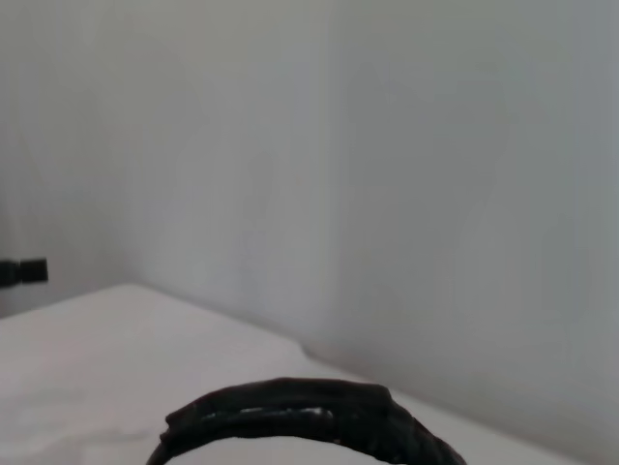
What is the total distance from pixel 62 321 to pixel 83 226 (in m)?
0.29

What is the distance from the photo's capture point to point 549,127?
0.44 metres

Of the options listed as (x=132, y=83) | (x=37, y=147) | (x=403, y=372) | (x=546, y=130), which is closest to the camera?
(x=546, y=130)

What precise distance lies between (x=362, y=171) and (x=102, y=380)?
347 mm

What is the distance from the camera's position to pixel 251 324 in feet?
2.50

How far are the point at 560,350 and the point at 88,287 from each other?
0.86m

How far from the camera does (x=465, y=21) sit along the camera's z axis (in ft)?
1.53

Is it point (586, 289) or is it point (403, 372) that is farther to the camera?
point (403, 372)

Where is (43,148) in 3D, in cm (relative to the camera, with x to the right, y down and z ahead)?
(-49.7, -15.5, 107.7)

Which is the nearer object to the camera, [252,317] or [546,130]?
[546,130]

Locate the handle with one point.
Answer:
[300, 411]

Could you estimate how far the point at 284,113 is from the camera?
25.11 inches

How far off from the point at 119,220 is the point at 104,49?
0.26 metres

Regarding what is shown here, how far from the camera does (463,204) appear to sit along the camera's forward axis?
51.1cm

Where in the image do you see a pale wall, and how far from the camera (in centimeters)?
[388,145], 55.3 centimeters

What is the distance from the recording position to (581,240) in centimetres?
44.2

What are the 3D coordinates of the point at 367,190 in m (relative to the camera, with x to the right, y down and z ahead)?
(0.051, -0.044, 0.585)

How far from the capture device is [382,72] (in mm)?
536

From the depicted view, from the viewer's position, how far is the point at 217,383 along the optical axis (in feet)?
1.95
